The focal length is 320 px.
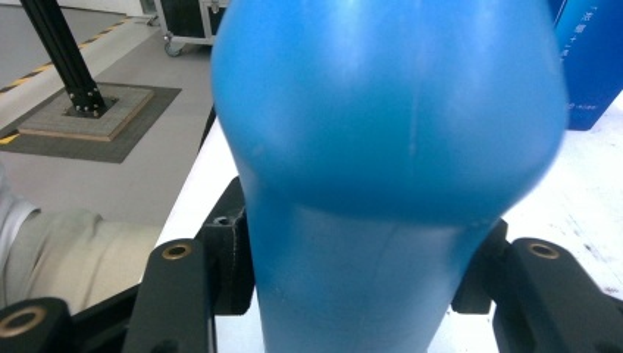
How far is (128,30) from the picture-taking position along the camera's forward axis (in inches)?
85.65

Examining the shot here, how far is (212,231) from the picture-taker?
76 mm

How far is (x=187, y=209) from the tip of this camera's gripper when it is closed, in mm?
155

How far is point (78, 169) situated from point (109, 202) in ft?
0.781

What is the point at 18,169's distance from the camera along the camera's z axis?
1.146m

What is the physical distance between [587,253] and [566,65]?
0.562 feet

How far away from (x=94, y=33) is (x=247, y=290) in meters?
2.659

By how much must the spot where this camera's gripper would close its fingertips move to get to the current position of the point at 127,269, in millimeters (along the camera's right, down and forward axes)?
(-191, 84, 202)

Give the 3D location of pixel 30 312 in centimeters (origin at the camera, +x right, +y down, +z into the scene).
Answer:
(-4.8, 2.3, 5.4)

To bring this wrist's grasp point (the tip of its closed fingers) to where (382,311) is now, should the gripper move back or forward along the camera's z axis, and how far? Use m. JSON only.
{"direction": "back", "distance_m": 0.046}

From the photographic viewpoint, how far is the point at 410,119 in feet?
0.134

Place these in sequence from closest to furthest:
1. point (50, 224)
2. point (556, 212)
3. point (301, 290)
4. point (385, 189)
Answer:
1. point (385, 189)
2. point (301, 290)
3. point (556, 212)
4. point (50, 224)

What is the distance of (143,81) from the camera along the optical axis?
64.95 inches

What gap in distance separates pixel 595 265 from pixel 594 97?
0.183 m

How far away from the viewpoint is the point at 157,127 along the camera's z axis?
1.364 m

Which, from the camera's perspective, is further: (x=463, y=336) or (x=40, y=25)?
(x=40, y=25)

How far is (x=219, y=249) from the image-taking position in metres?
0.076

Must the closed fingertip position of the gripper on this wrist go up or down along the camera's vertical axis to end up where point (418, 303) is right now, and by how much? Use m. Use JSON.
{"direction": "down", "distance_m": 0.018}

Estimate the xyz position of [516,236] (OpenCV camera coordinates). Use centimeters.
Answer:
(14.5, 4.1, 22.2)

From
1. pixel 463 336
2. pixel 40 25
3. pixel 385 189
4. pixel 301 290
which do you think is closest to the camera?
pixel 385 189

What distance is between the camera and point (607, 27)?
0.260 metres

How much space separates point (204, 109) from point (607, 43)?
1.435m

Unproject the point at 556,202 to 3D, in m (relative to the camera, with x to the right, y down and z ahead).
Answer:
(0.193, 0.020, 0.248)

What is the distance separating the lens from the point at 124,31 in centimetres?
214.3

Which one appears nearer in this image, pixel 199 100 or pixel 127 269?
pixel 127 269

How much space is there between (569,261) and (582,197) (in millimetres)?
249
